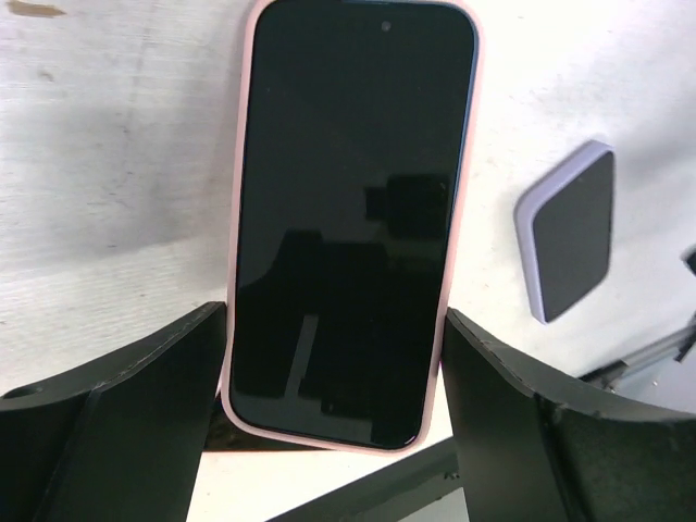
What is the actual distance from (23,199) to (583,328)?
1.520 feet

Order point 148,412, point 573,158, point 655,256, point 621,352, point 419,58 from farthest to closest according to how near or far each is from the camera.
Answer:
1. point 621,352
2. point 655,256
3. point 573,158
4. point 419,58
5. point 148,412

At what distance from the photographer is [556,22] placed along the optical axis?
0.662ft

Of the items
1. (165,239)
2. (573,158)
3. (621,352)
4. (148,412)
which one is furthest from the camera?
(621,352)

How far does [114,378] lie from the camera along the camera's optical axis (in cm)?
8.2

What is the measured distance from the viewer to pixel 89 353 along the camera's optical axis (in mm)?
180

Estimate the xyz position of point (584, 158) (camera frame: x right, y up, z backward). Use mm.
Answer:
(147, 66, -262)

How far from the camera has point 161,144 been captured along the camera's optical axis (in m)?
0.15

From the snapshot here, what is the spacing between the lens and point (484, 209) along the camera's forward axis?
25.3 centimetres

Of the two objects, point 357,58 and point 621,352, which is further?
point 621,352

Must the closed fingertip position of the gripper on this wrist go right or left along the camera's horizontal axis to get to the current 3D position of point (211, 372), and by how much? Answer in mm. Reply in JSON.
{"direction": "left", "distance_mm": 37}

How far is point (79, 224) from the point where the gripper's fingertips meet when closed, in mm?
95

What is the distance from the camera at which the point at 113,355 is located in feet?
0.32

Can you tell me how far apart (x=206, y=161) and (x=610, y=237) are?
11.90 inches

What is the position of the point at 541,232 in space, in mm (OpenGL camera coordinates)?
(126, 22, -275)

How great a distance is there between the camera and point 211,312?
134 millimetres

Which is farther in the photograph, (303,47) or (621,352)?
(621,352)

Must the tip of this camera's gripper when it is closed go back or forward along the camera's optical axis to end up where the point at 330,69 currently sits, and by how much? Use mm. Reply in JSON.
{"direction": "back", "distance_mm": 20}

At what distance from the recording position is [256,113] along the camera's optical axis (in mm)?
134

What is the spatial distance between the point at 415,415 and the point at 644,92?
0.26 meters

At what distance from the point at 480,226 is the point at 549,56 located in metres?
0.10

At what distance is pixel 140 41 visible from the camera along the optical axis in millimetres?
130

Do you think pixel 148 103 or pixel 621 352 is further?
pixel 621 352

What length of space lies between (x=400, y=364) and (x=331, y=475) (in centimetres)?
24.5

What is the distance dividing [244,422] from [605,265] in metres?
0.32

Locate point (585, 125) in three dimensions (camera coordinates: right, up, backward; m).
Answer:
(0.144, 0.084, -0.255)

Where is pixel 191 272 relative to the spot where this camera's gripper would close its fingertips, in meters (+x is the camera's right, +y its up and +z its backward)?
(-0.061, 0.014, -0.033)
